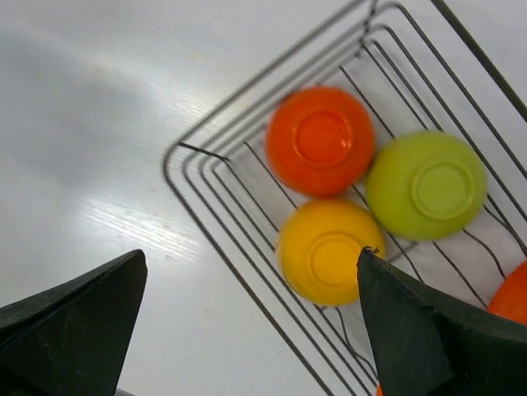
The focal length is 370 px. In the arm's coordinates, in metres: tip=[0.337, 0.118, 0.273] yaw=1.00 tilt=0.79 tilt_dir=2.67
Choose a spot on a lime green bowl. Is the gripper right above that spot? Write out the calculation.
Lime green bowl: at (427, 180)
Where the gripper would land: (283, 209)
Gap right in the image ≈ 0.128 m
Gap up in the image ≈ 0.032 m
Image right, in the arm's axes = (cos(yaw), sin(yaw)) = (cos(1.00), sin(1.00)) = (0.540, 0.841)
Image up, in the arm's axes = (-sin(yaw), cos(yaw)) = (-0.841, 0.540)
Move = gap right · image right + gap up · image up = 0.128 · (0.540, 0.841) + 0.032 · (-0.841, 0.540) = (0.042, 0.125) m
Target = tip + move = (0.337, 0.118) + (0.042, 0.125) = (0.379, 0.243) m
Distance to move = √(0.042² + 0.125²) = 0.132 m
Lined up (within 0.02 m)? 0.132 ≥ 0.02, so no
